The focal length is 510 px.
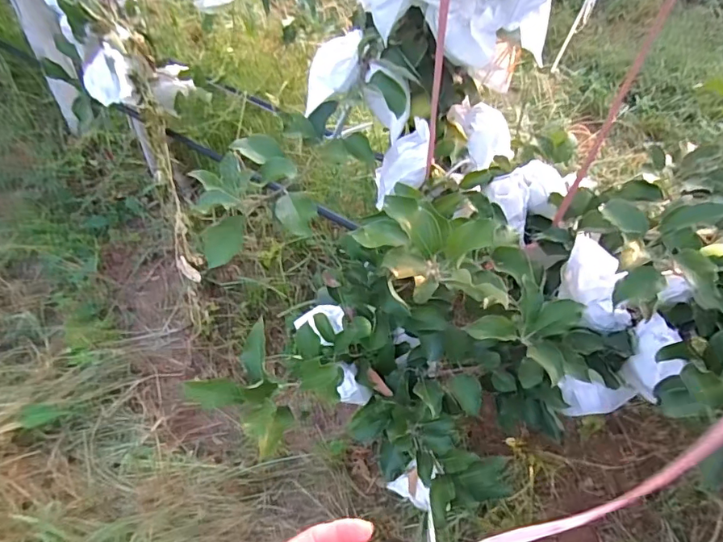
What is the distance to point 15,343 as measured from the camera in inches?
55.07

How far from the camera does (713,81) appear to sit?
2150mm

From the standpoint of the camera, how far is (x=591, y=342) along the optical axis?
2.284 ft

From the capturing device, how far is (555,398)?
0.713 m

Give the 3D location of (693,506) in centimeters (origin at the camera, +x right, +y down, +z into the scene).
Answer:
(66.1, 46.8, 101.5)

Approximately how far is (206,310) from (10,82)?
1.011 metres

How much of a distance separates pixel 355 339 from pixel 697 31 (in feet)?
8.080

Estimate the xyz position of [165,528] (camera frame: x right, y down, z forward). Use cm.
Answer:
(-42.2, 55.3, 107.8)

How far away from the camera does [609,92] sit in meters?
2.167

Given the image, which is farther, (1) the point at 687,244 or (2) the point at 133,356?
(2) the point at 133,356

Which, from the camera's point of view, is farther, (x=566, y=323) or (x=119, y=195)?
(x=119, y=195)

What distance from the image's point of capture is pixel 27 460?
114.2 centimetres

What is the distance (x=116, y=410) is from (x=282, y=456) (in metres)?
0.456

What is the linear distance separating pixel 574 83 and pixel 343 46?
1.845 m

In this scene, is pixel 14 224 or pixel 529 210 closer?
pixel 529 210

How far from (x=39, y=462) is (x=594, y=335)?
1.206 meters

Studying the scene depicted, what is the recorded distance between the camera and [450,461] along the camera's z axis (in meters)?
0.701

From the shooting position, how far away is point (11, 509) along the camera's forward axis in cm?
104.4

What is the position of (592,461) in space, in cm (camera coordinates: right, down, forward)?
(48.6, 40.1, 106.9)

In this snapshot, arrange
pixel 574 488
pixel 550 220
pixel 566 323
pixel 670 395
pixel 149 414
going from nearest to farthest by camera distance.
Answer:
pixel 670 395 < pixel 566 323 < pixel 550 220 < pixel 574 488 < pixel 149 414

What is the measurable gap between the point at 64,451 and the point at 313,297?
2.288 ft

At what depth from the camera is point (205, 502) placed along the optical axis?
114.5 cm

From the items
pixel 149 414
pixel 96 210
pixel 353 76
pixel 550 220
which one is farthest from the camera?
pixel 96 210
